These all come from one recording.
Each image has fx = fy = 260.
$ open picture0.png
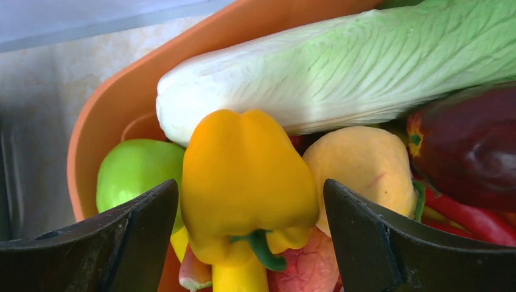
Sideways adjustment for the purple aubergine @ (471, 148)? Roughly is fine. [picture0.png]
It comes to 11 centimetres right.

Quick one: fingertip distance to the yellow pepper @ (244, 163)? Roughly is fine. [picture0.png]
Looks like 2 centimetres.

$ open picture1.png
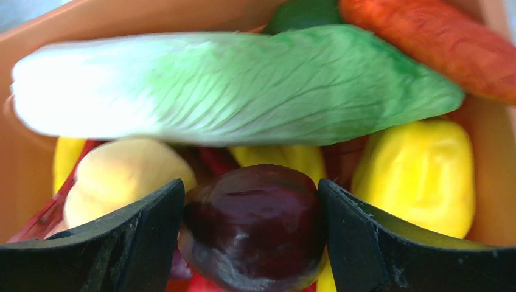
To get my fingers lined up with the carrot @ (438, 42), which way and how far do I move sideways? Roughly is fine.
Maybe 10 centimetres right.

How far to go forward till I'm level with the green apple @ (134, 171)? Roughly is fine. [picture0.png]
About 2 centimetres, forward only.

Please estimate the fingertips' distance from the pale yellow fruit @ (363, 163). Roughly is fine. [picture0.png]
Approximately 6 centimetres.

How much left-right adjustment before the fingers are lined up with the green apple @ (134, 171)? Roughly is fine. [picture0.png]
About 8 centimetres left.

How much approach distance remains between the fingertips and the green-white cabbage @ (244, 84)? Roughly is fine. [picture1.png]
It's 5 centimetres.

